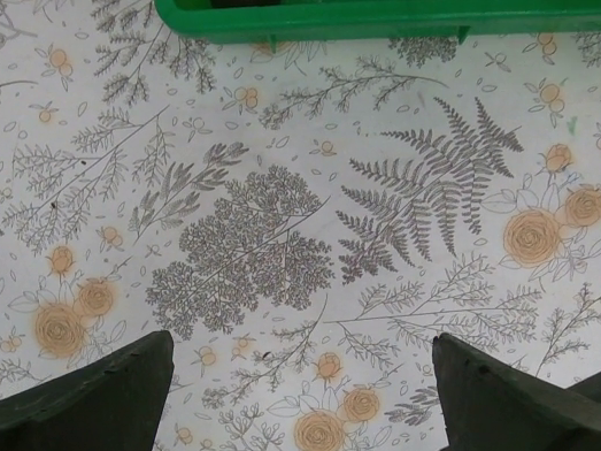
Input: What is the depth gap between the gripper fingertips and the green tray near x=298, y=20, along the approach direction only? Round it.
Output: roughly 8 in
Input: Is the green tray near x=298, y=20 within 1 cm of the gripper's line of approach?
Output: no
